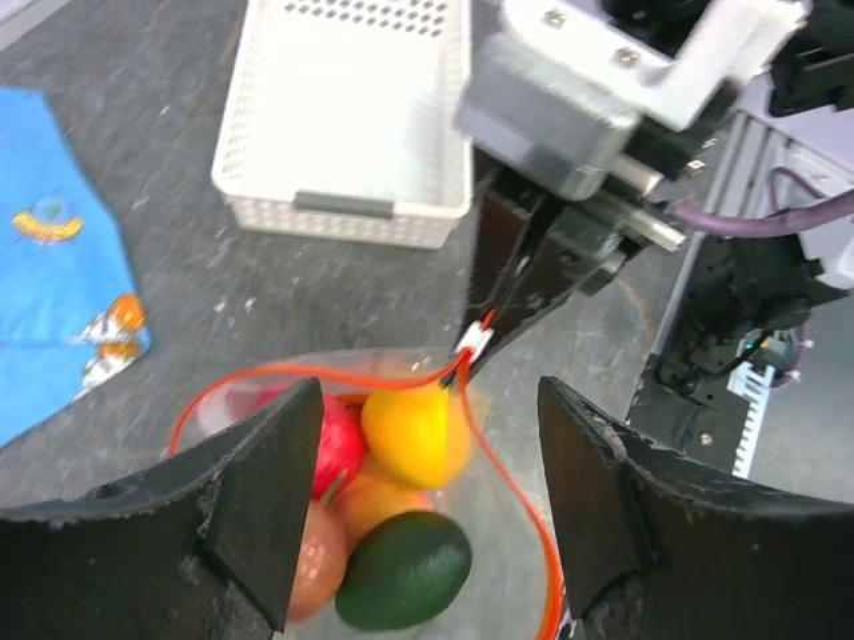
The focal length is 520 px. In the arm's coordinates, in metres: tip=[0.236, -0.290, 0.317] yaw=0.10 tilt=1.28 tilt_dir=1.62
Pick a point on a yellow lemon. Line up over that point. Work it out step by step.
Yellow lemon: pixel (416, 427)
Going straight down, the gripper lands at: (382, 466)
Gap right in the image: about 0.019 m
Gap up in the image: about 0.021 m
Image right, in the arm's axes = (cos(yaw), sin(yaw)) = (cos(0.10), sin(0.10)) = (0.995, 0.100)
Image up, in the arm's axes = (-sin(yaw), cos(yaw)) = (-0.100, 0.995)
Move = gap right * image right + gap up * image up = 0.019 * (0.995, 0.100) + 0.021 * (-0.100, 0.995) = (0.017, 0.023) m
Goal = tip + move = (0.236, -0.290) + (0.017, 0.023) = (0.253, -0.267) m
Distance to move = sqrt(0.017^2 + 0.023^2) = 0.029 m
Lined up before the move (within 0.02 m)? 0.029 >= 0.02, so no
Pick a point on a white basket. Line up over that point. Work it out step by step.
White basket: pixel (339, 146)
Going straight down, the gripper lands at: (382, 466)
Gap right in the image: about -0.047 m
Gap up in the image: about 0.328 m
Image right, in the arm's axes = (cos(yaw), sin(yaw)) = (cos(0.10), sin(0.10)) = (0.995, 0.100)
Image up, in the arm's axes = (-sin(yaw), cos(yaw)) = (-0.100, 0.995)
Move = gap right * image right + gap up * image up = -0.047 * (0.995, 0.100) + 0.328 * (-0.100, 0.995) = (-0.080, 0.322) m
Goal = tip + move = (0.236, -0.290) + (-0.080, 0.322) = (0.156, 0.032) m
Distance to move = sqrt((-0.080)^2 + 0.322^2) = 0.332 m
Lined up before the move (within 0.02 m)? 0.332 >= 0.02, so no
